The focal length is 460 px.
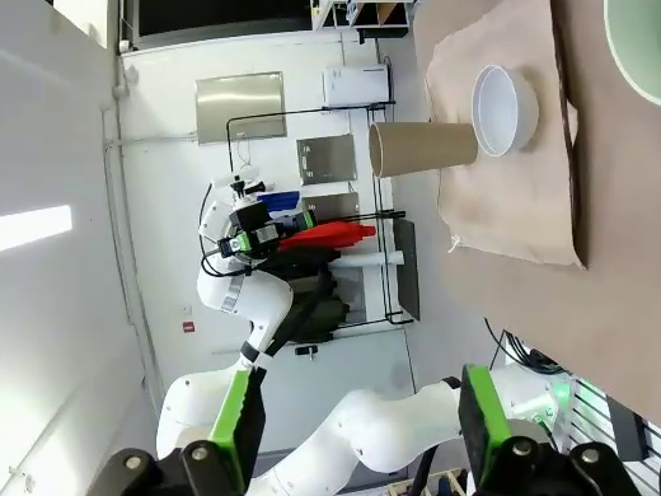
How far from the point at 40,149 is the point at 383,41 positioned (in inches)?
121.80

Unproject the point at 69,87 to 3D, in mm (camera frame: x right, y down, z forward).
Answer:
(-1912, -1167, 2854)

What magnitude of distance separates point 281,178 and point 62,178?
197.3cm

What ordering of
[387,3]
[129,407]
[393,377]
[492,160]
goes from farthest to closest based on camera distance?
[393,377]
[129,407]
[387,3]
[492,160]

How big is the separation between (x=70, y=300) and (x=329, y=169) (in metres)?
2.500

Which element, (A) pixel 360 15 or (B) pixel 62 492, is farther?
(A) pixel 360 15

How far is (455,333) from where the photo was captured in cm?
332.3

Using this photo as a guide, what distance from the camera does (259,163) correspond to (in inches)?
162.60

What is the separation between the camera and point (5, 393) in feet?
5.811

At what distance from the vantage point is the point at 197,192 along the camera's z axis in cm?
412.4

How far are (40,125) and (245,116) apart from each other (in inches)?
77.66

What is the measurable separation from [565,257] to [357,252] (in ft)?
12.947

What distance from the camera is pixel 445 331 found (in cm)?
351.8

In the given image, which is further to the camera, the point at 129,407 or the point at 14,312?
the point at 129,407

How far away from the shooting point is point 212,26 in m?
3.876

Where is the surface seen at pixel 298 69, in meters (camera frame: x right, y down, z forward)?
(-0.307, -1.627, 3.996)

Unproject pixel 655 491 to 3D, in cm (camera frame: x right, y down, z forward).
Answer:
(47.2, 35.9, 48.8)

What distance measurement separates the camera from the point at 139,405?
12.243 feet

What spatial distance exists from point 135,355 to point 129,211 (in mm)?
1339

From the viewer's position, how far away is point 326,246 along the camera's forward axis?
425.9cm

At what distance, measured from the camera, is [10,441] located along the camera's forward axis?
66.91 inches

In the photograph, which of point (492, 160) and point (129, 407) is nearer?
point (492, 160)

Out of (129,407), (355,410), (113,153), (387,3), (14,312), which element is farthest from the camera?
(113,153)
